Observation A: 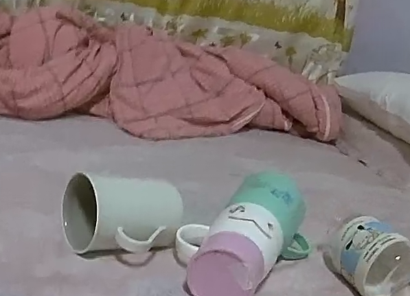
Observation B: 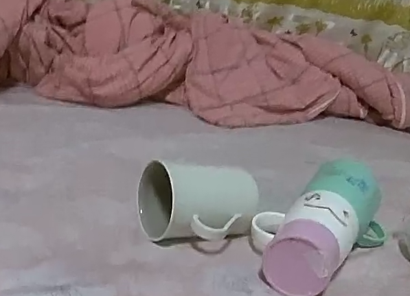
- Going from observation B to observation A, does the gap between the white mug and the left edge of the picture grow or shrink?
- Shrink.
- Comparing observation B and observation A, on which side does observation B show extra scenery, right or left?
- Left.
